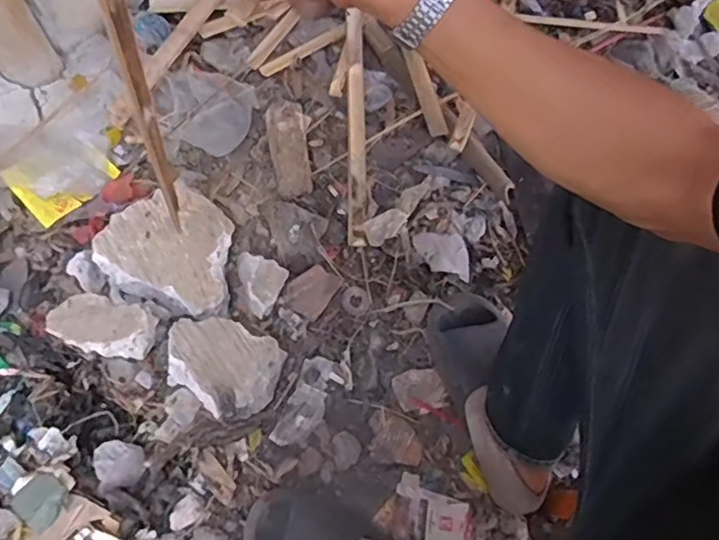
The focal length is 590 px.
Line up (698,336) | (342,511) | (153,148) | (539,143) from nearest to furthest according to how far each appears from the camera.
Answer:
(539,143) → (698,336) → (153,148) → (342,511)

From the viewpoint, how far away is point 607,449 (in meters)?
0.511

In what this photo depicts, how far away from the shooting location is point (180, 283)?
88.5 centimetres

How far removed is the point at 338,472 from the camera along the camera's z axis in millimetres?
808

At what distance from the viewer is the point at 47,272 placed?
950 millimetres

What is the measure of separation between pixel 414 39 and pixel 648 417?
0.367 meters

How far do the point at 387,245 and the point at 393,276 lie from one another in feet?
0.163

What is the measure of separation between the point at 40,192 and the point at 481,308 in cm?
70.3

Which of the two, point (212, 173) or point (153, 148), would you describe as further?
point (212, 173)

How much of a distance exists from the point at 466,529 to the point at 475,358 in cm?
22.4

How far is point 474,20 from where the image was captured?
0.367 metres

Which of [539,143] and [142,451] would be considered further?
[142,451]

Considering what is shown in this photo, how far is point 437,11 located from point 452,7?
11mm

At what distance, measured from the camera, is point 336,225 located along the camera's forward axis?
94.8 cm

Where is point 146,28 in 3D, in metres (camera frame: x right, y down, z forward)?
(-0.379, -0.429, 1.054)

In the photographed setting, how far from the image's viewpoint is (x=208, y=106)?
3.337 feet

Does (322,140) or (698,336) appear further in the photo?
(322,140)

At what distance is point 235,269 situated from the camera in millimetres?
940

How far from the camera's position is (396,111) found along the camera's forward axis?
3.420 ft

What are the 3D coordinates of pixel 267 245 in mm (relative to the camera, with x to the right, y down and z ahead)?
(-146, -39, 944)

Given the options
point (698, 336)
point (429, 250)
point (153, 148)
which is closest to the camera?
point (698, 336)

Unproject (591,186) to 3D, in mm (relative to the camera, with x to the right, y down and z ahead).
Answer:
(162, -58, 414)

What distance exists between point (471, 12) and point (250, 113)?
2.306ft
